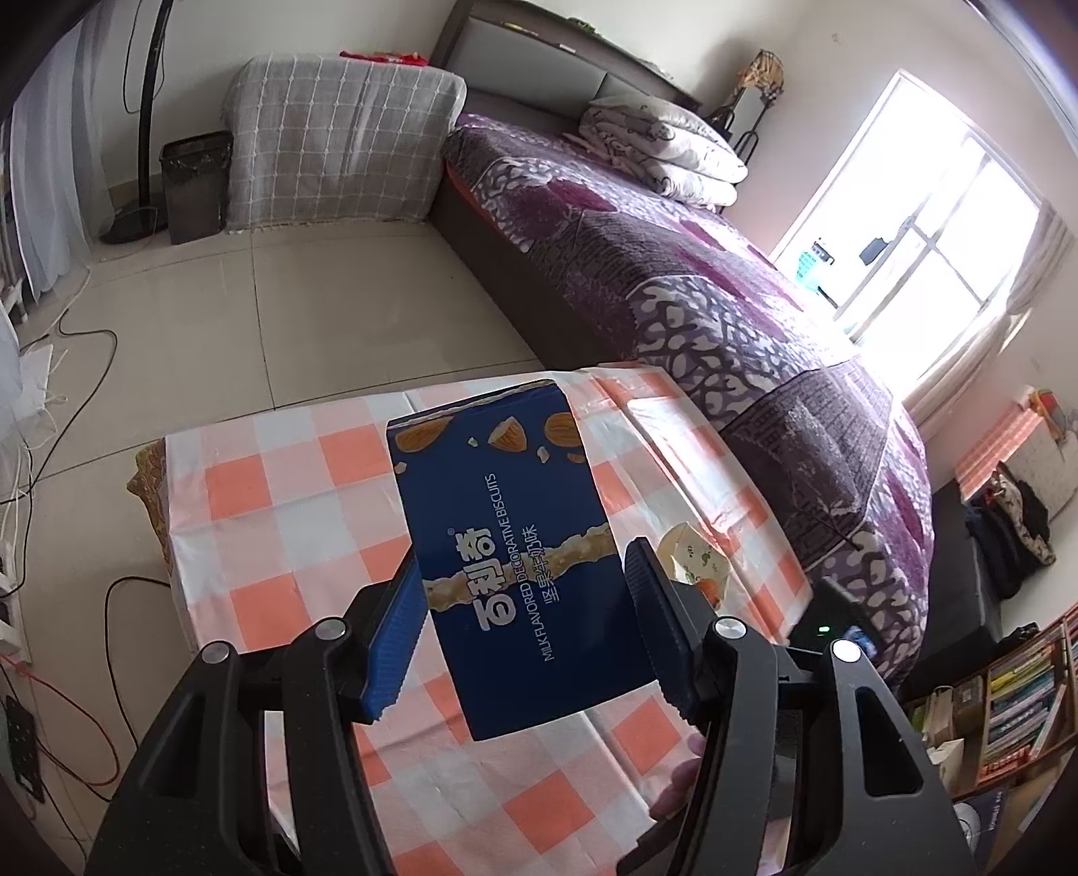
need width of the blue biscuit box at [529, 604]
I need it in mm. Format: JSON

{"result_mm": 52}

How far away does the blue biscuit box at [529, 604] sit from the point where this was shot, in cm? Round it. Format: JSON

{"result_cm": 10}

